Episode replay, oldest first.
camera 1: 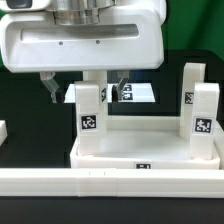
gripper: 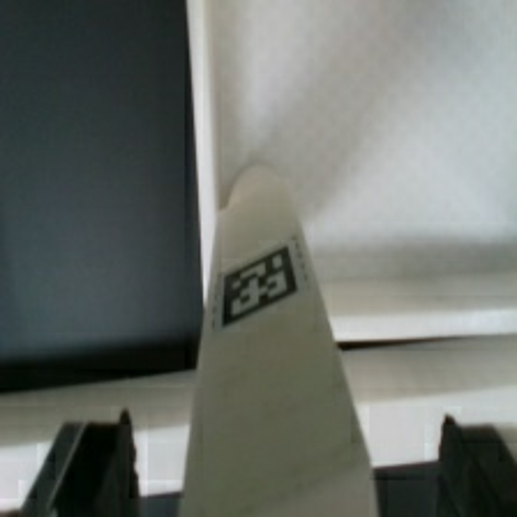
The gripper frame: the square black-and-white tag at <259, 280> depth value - 10 centimeters.
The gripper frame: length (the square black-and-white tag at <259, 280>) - 2 centimeters.
